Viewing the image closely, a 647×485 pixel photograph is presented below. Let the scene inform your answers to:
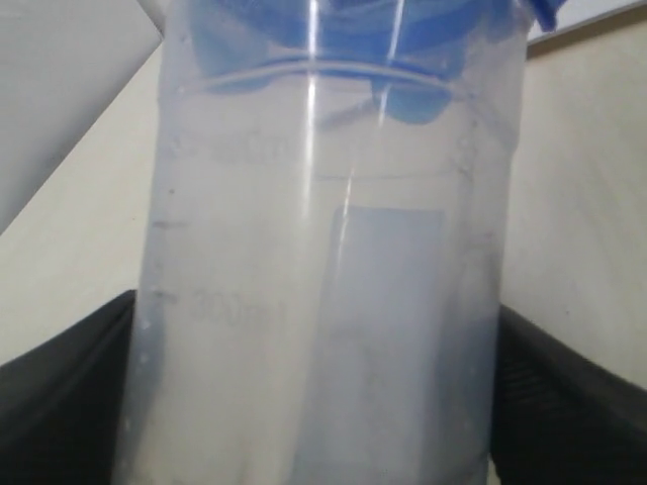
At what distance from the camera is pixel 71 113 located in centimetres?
55.7

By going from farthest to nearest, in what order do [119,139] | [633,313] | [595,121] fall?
1. [119,139]
2. [595,121]
3. [633,313]

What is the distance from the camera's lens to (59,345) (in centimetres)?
8.7

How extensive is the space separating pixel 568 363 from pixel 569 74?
0.205 metres

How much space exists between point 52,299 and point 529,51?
1.057 feet

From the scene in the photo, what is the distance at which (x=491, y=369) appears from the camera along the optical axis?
106 millimetres

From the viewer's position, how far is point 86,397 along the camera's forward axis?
8.4 centimetres

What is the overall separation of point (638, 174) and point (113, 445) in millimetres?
192

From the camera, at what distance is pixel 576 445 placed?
0.075 metres

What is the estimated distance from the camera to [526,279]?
177 mm

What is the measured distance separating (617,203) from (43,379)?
186 mm

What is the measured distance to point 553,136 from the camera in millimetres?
222

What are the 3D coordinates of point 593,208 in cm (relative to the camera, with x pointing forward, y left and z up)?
(18.6, -10.1, 0.4)

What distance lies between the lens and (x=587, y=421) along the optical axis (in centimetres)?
7.2

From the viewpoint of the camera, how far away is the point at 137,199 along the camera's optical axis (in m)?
0.366

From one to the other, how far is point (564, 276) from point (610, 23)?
167 mm

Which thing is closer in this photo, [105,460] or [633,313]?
[105,460]

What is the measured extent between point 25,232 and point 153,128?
13.8cm

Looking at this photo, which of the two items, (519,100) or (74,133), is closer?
(519,100)

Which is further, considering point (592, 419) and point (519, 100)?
point (519, 100)

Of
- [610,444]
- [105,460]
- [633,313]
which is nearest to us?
[610,444]

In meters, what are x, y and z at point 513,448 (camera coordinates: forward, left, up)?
(0.097, -0.037, -0.044)

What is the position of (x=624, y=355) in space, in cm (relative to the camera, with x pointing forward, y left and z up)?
(14.5, -8.7, -3.9)
